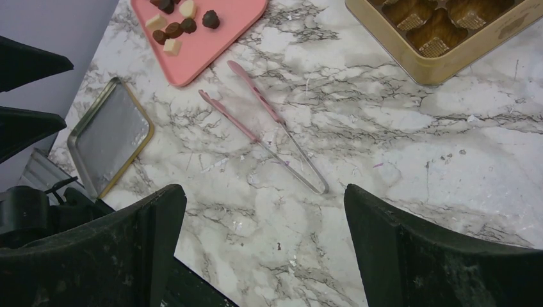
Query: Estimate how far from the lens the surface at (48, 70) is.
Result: ~28.2 centimeters
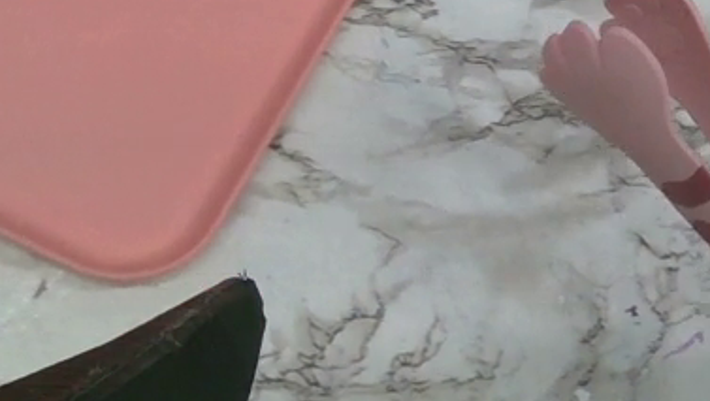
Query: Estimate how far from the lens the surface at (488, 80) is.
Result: ~36.1 centimeters
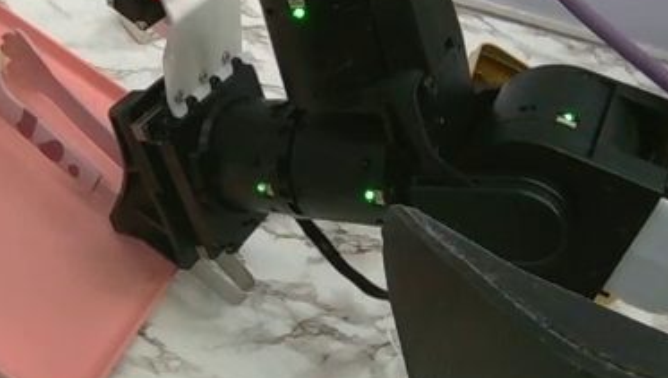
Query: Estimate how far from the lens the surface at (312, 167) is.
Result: ~34.5 centimeters
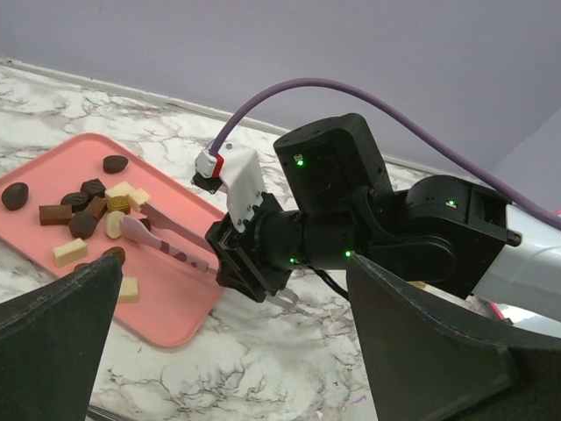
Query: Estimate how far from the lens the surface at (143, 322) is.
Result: ~41.2 centimeters
